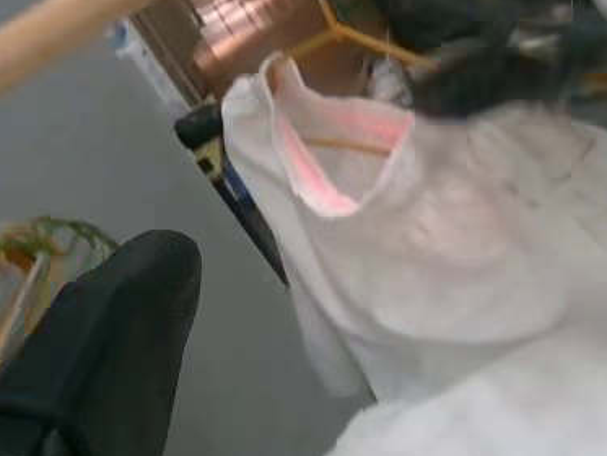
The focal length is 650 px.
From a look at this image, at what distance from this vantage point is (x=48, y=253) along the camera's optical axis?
1.581 ft

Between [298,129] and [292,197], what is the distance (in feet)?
0.16

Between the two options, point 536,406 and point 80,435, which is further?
point 536,406

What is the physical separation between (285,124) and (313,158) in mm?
28

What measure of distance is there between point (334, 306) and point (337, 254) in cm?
3.8

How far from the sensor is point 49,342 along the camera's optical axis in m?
0.07

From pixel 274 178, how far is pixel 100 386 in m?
0.34

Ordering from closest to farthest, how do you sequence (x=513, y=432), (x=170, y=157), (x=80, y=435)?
(x=80, y=435)
(x=513, y=432)
(x=170, y=157)

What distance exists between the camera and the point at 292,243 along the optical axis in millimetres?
414

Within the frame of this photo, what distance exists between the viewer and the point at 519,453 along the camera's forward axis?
1.130 feet

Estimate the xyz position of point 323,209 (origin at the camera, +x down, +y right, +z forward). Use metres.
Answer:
(-0.011, 0.012, 0.384)

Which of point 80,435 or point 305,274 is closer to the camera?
point 80,435

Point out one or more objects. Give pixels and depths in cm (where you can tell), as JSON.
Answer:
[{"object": "thin yellow-tan wire hanger", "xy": [339, 31]}, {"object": "white shorts", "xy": [462, 253], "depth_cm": 38.7}]

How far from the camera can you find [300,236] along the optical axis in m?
0.41

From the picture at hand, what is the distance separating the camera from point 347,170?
1.396 feet

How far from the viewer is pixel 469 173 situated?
1.235ft

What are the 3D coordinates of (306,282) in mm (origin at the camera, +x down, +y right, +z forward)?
(35, 3, 419)

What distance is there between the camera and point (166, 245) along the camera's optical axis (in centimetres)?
9.5
